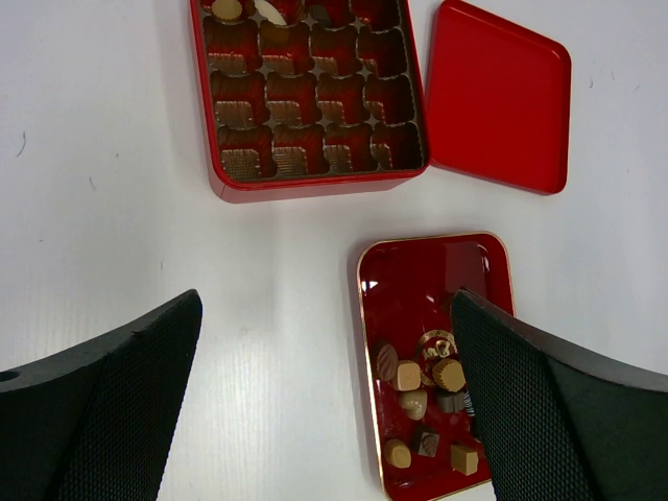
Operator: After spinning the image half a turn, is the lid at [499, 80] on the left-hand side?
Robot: yes
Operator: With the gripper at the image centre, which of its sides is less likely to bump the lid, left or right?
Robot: left
